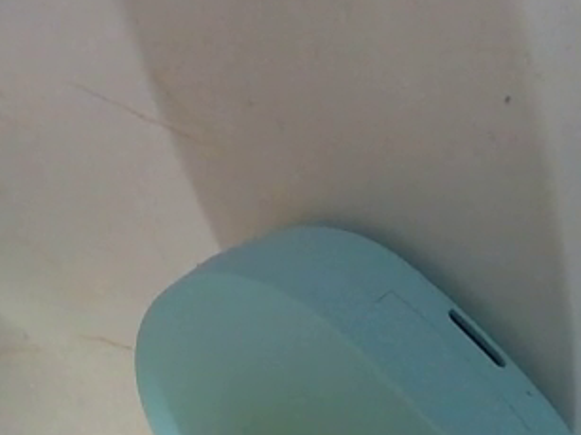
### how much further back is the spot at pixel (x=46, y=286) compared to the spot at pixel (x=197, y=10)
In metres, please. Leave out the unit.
0.042

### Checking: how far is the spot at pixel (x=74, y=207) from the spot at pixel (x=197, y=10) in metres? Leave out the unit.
0.046

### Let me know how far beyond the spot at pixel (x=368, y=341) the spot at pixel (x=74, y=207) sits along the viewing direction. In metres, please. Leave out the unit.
0.053

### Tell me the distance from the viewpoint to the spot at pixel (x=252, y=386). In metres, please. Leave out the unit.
0.083

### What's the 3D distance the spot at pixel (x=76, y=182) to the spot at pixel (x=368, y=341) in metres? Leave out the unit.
0.070

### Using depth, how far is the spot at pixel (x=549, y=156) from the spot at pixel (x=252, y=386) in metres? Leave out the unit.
0.041

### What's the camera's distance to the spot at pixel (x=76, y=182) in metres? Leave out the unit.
0.128

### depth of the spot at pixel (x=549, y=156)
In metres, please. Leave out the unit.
0.083

